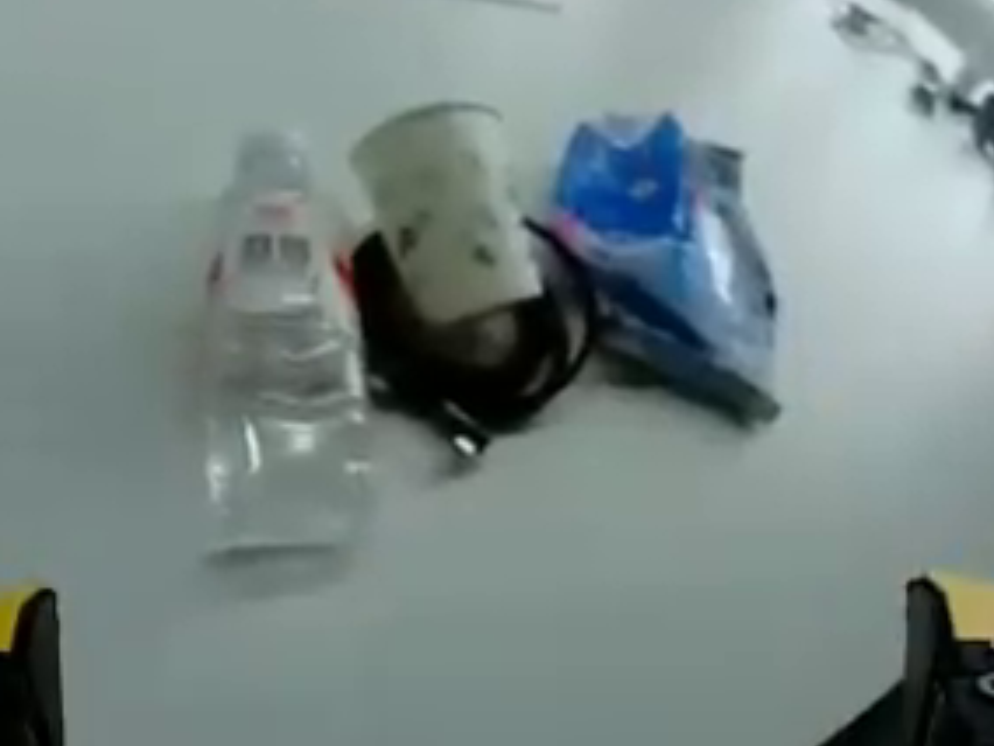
- width of the paper cup in centimeters? Tell me briefly.
- roughly 5.2 centimeters
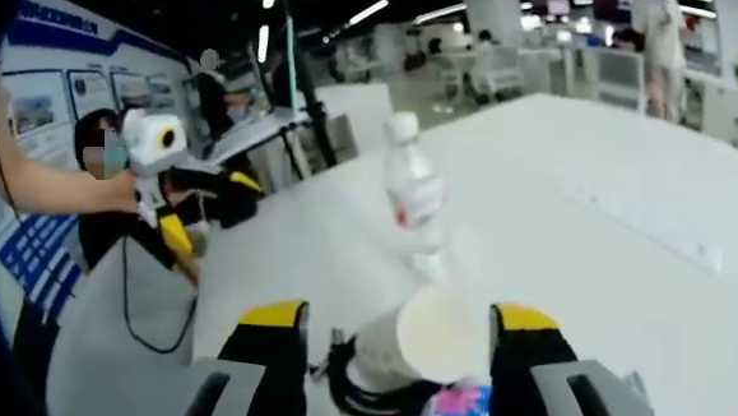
- width of the white cap at (402, 126) in centimeters? Tell me briefly.
- roughly 3.1 centimeters
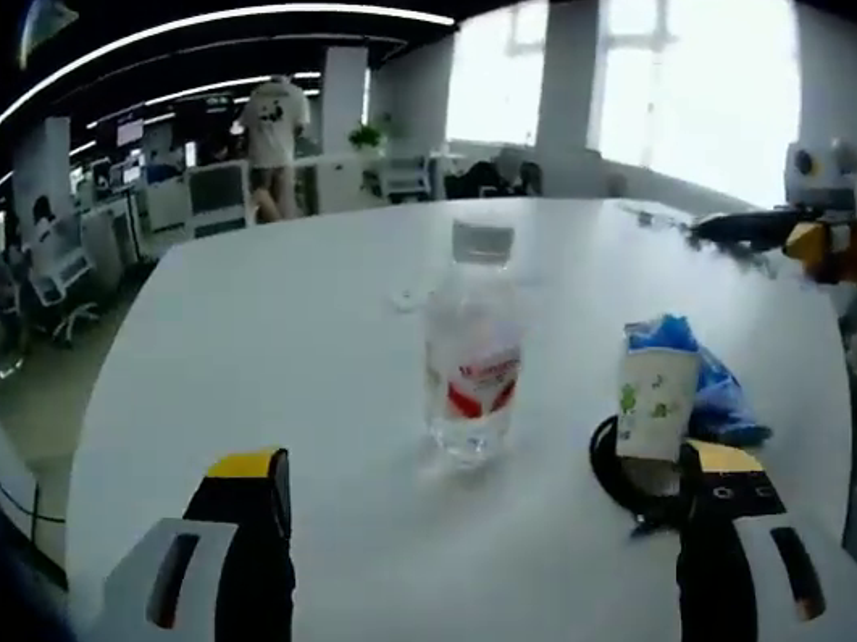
- width of the bottle in centimeters? Tell me briefly.
- roughly 5.3 centimeters
